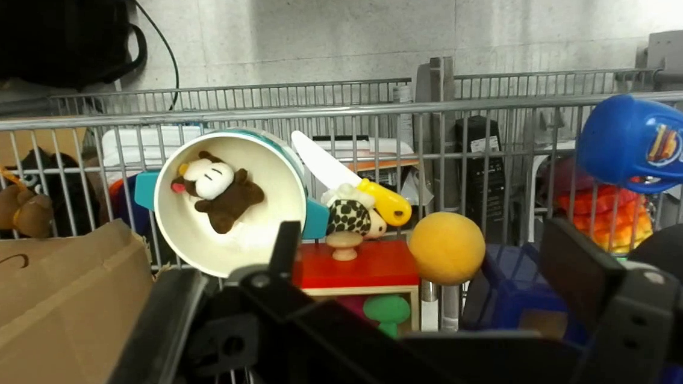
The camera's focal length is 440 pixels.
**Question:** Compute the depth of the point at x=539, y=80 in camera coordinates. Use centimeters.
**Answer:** 97.5 cm

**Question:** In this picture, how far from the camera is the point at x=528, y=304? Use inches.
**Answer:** 11.9 in

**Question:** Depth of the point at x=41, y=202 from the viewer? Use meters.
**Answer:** 0.416 m

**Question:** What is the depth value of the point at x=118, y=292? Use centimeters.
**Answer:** 39.8 cm

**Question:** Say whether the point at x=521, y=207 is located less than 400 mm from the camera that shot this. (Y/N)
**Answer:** N

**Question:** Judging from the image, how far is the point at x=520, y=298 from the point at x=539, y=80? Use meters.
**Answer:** 0.810 m

